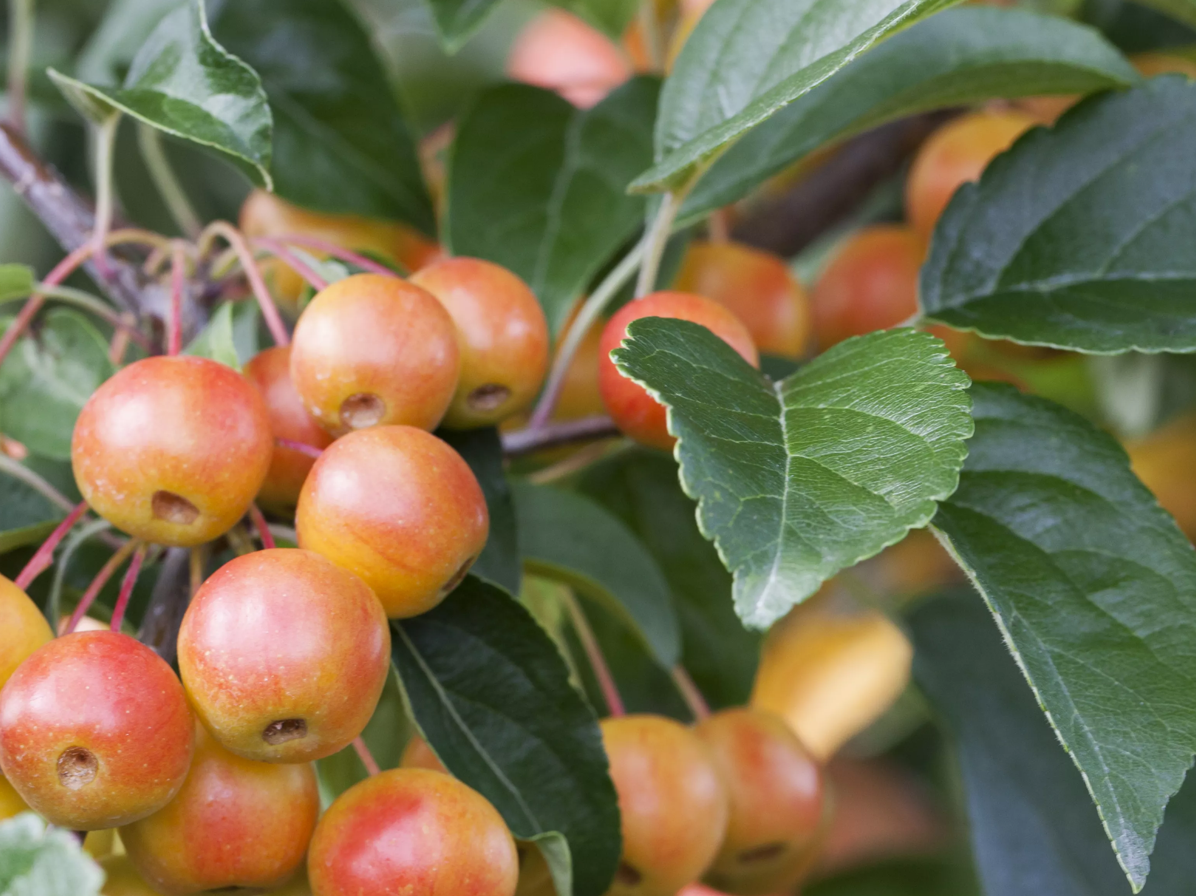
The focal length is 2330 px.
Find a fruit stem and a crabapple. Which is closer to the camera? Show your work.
Fruit stem: pixel (594, 654), depth ≈ 32.9 cm
Crabapple: pixel (413, 870), depth ≈ 25.9 cm
Compare the depths: 25.9 < 32.9
Closer to the camera: crabapple
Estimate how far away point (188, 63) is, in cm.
27.9
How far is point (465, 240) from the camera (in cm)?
33.1
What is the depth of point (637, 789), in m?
0.295
